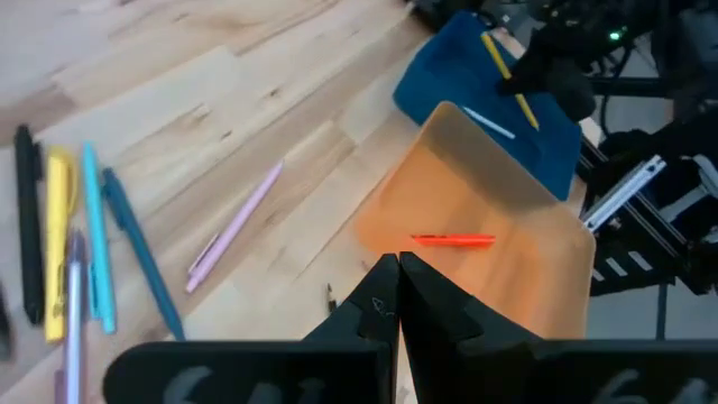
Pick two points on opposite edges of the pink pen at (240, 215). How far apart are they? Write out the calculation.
Actual span ≈ 14.2 cm
Edges: (186, 287), (280, 162)
Span in pixels = sqrt((280 - 186)^2 + (287 - 162)^2) = 156 px
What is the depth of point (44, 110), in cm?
27.6
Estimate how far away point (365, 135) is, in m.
0.422
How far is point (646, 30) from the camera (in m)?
0.351
